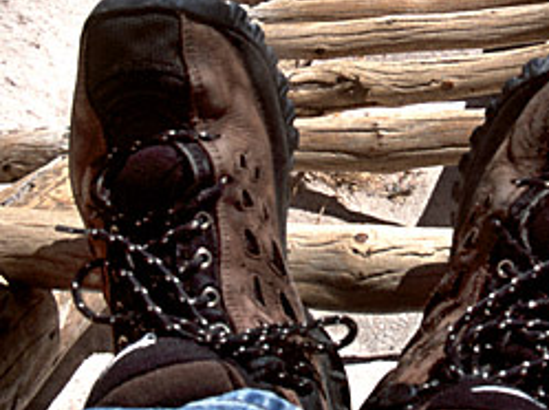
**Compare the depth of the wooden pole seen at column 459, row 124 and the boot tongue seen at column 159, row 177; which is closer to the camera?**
boot tongue

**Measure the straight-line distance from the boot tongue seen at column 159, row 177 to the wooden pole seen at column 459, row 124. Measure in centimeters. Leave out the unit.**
32.0

